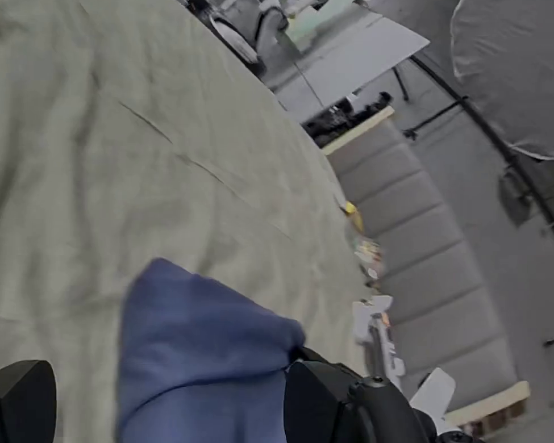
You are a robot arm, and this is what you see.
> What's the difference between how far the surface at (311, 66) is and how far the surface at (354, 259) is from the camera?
approx. 2608 millimetres
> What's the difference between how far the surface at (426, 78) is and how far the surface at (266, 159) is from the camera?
approx. 7495 millimetres
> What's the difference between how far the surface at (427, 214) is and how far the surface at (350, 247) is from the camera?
approx. 145 millimetres
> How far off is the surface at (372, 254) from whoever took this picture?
approx. 987 millimetres
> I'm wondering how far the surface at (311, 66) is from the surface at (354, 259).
approx. 3215 millimetres
